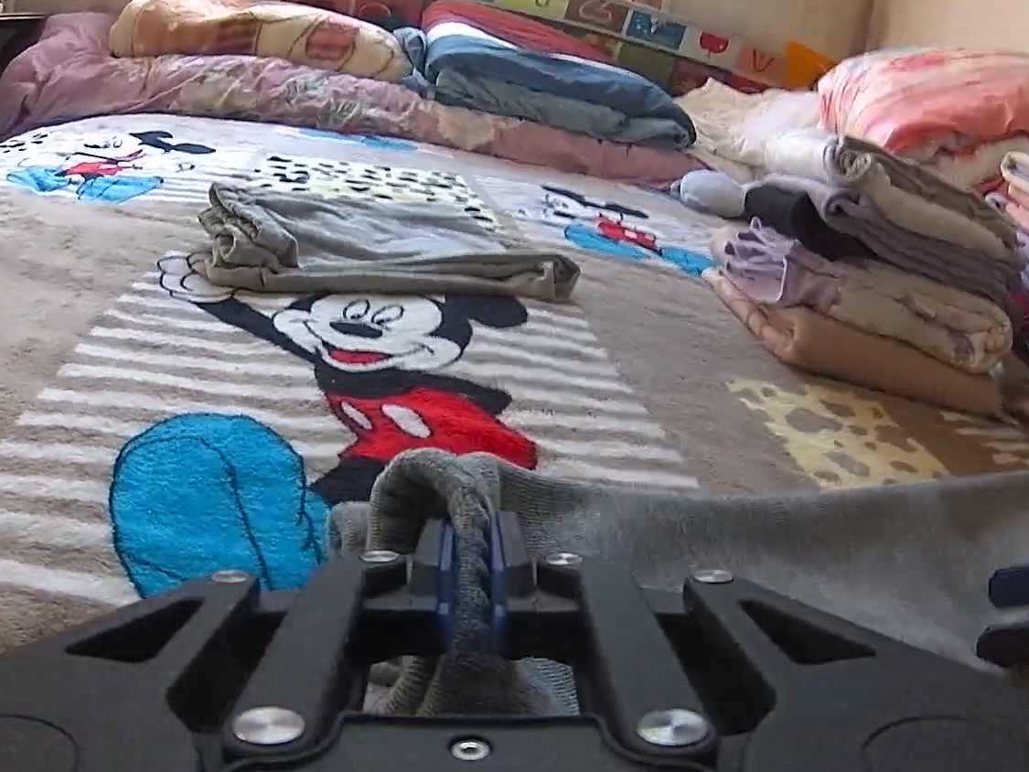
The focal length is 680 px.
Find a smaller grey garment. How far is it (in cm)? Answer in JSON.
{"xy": [267, 240], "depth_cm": 41.9}
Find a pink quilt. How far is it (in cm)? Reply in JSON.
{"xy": [64, 79], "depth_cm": 103.9}
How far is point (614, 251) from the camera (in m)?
0.68
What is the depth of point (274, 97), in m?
1.10
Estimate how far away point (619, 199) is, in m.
1.01
